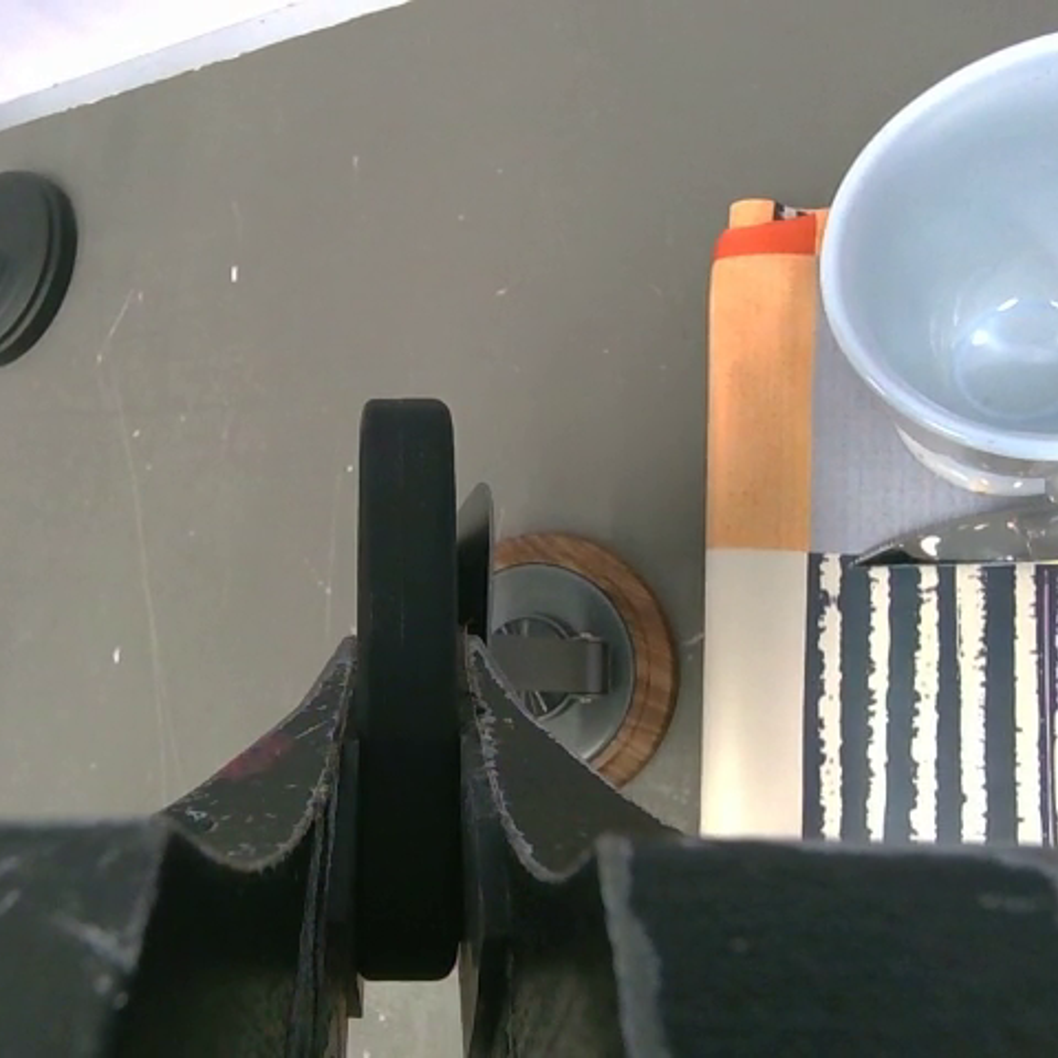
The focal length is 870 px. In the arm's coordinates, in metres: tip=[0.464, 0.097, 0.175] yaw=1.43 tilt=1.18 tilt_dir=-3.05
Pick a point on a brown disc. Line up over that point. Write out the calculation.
Brown disc: at (580, 556)
Where the gripper would land: (646, 698)
Gap right in the picture: about -0.020 m
Gap up in the picture: about 0.048 m
Picture right, in the arm's axes = (cos(yaw), sin(yaw)) = (cos(1.43), sin(1.43)) = (0.140, 0.990)
Picture up, in the arm's axes = (-sin(yaw), cos(yaw)) = (-0.990, 0.140)
Move = gap right * picture right + gap up * picture up = -0.020 * (0.140, 0.990) + 0.048 * (-0.990, 0.140) = (-0.050, -0.013) m
Target = tip + move = (0.464, 0.097) + (-0.050, -0.013) = (0.414, 0.084) m
Length of the move = sqrt((-0.050)^2 + (-0.013)^2) = 0.052 m
Lined up already (within 0.02 m)? 0.052 >= 0.02, so no
